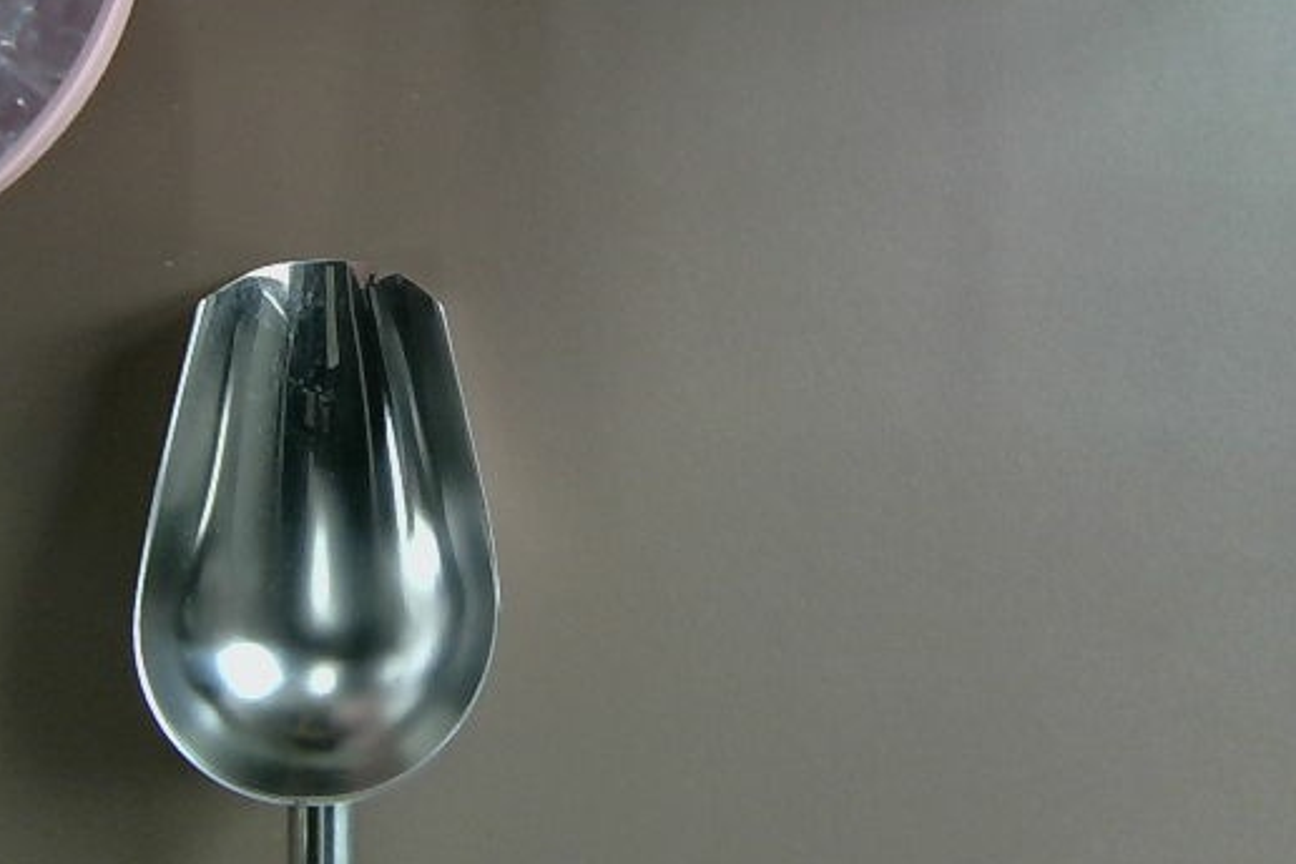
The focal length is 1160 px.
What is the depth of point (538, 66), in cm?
36.2
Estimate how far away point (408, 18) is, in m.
0.359
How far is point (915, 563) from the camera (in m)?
0.370
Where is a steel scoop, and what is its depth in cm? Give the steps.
Location: (317, 591)
Edges: (277, 802), (381, 280)
Span in the image = √((381 − 277)² + (802 − 280)²) = 532 px
Actual span ≈ 14.5 cm
Distance from the camera = focal length × actual span ÷ span in the image = 1160 × 14.5 ÷ 532 = 31.6 cm
